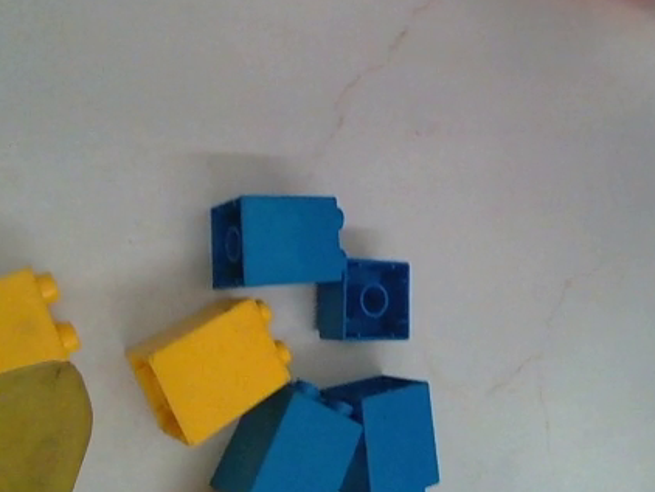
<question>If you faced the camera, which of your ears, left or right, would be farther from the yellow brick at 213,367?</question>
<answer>left</answer>
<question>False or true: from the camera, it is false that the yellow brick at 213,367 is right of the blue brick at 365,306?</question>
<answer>true</answer>
